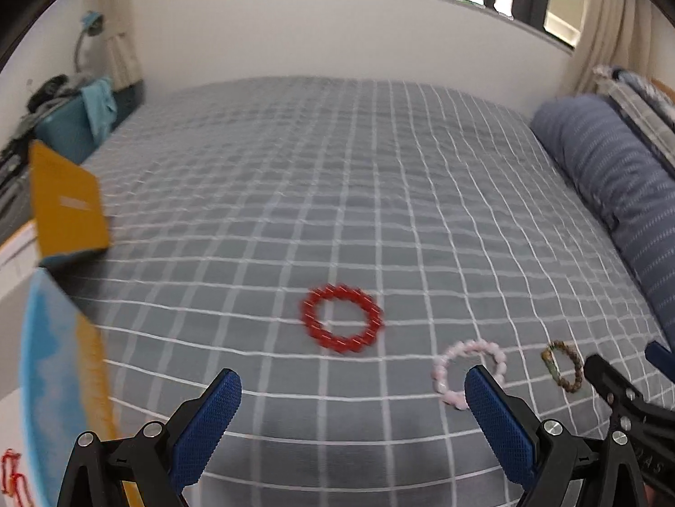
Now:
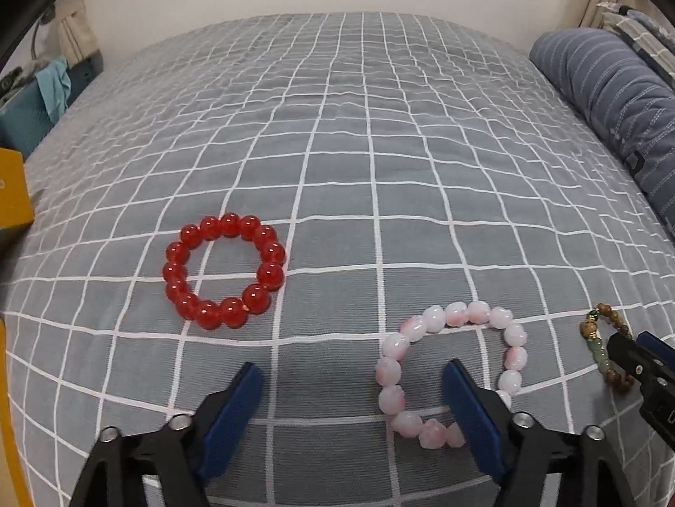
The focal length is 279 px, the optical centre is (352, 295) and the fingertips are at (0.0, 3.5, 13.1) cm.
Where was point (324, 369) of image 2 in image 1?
[408, 372]
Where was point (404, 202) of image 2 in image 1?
[440, 282]
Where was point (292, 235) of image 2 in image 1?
[382, 302]
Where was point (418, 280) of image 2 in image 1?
[450, 328]
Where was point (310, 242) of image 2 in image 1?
[393, 307]
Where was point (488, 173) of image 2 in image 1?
[490, 259]
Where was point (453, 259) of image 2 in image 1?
[468, 317]
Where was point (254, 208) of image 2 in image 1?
[353, 281]
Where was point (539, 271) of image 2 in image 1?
[517, 323]
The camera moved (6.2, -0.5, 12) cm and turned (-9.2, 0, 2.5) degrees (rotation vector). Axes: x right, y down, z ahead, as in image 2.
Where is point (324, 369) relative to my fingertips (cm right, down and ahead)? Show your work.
Match in image 1: (408, 372)
Lens distortion: small
Corrected for the turn = (408, 372) rotated by (9.2, 0, -2.5) degrees = (409, 323)
Shift in x = 409 - 324 = 85 px
Pixels from centre = 409 - 352 = 57 px
Depth = (focal length * move right - pixels from centre * move ahead) / shift = (279 * 6.2 - 57 * 12) / 85 = (1729.8 - 684) / 85 = 1045.8 / 85 = 12.3 cm
Right of the camera = (x - centre x) * depth / focal length = (324 - 352) * 12.3 / 279 = -1.2 cm
Down from the camera = (y - centre y) * depth / focal length = (369 - 295) * 12.3 / 279 = 3.3 cm
Offset = (right, down, depth) - fingertips = (-1.2, 3.3, 12.3) - (0.0, 3.5, 13.1) = (-1.2, -0.2, -0.8) cm
Would the fingertips close on that exact spot? yes
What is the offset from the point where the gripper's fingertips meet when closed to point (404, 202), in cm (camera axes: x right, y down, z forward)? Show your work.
Match in image 1: (440, 282)
Lens distortion: too large to triangulate
Depth ~ 17.1 cm
Right of the camera ~ 3.4 cm
Down from the camera ~ -6.0 cm
Offset = (right, down, depth) - fingertips = (3.4, -6.0, 17.1) - (0.0, 3.5, 13.1) = (3.4, -9.5, 4.0) cm
Would the fingertips close on that exact spot? no
